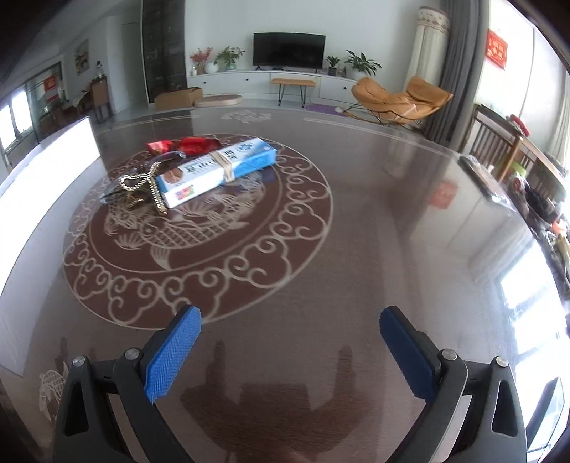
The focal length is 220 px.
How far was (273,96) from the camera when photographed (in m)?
2.294

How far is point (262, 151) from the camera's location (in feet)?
0.871

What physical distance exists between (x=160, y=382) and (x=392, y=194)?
310 mm

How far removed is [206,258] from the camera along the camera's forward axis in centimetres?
19.0

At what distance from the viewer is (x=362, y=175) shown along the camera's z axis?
0.294 meters

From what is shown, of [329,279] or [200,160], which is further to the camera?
[200,160]

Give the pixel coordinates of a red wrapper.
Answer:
[185, 145]

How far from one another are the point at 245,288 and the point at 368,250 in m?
0.121

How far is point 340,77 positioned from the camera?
6.532ft

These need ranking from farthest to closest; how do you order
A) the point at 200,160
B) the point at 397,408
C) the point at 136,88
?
the point at 136,88
the point at 200,160
the point at 397,408

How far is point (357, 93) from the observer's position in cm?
151.6

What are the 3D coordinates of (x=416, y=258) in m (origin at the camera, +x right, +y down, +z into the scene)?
(0.136, 0.014, 0.203)

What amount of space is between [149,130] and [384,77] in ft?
9.195

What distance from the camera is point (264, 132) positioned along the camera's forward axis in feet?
1.240

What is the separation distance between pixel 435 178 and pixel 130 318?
18.90 inches

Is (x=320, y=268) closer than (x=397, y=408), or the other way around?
(x=397, y=408)

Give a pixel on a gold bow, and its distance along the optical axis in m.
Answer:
(155, 191), 0.213 m

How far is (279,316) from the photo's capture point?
6.31 inches

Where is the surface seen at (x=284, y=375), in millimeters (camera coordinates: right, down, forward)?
(-3, 90, 131)
